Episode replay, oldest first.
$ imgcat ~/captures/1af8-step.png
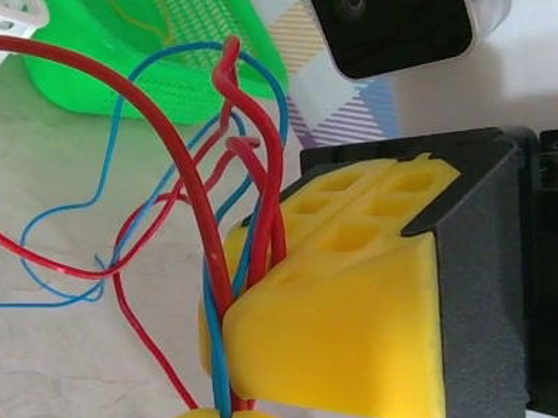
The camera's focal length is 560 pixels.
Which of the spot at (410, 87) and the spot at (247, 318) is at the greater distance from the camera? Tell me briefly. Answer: The spot at (410, 87), by depth.
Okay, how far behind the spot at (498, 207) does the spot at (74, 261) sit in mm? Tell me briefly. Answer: Close to 243 mm.
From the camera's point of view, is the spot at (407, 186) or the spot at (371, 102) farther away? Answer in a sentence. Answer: It's the spot at (371, 102).
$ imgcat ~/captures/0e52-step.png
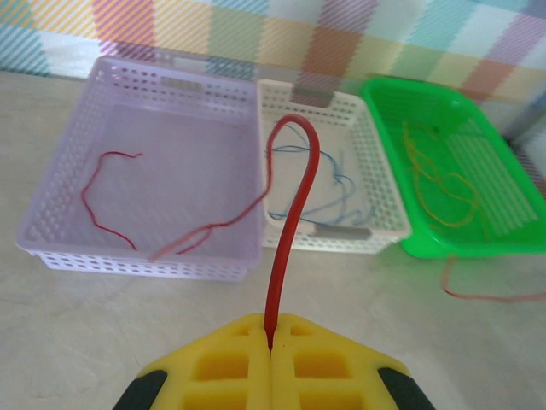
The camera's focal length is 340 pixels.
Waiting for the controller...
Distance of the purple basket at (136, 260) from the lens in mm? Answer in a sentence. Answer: It's roughly 354 mm from the lens.
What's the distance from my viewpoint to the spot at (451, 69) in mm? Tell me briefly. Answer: Close to 662 mm.
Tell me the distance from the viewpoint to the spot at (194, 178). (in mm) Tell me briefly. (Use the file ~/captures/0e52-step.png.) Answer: Depth: 522 mm.
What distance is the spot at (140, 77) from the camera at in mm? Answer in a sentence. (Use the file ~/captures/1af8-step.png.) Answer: The spot at (140, 77) sits about 391 mm away.
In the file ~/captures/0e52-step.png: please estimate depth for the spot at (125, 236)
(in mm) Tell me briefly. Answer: 441 mm from the camera.
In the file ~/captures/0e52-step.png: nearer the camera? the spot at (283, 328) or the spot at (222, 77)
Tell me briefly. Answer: The spot at (283, 328), by the look of it.
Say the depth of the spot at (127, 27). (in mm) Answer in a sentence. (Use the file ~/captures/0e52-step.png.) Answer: That's 532 mm.
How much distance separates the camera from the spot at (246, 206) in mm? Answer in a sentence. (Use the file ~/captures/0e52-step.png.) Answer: The spot at (246, 206) sits about 514 mm away.
